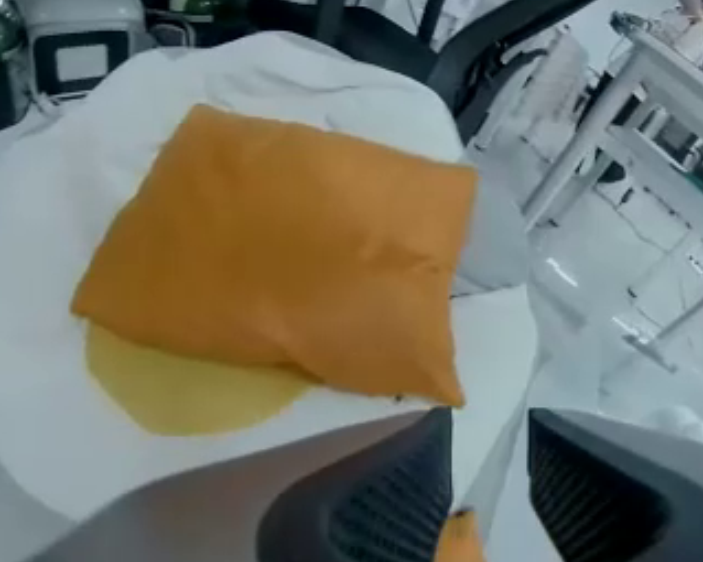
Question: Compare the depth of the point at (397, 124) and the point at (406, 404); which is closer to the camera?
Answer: That's the point at (406, 404).

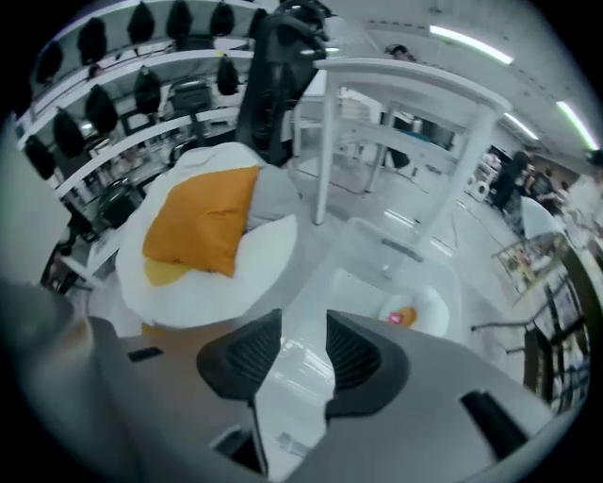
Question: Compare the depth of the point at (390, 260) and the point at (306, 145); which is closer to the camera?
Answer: That's the point at (390, 260).

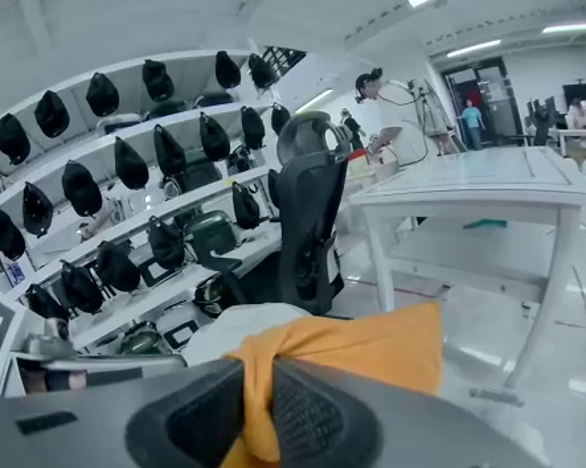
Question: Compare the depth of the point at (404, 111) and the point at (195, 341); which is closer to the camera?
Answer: That's the point at (195, 341).

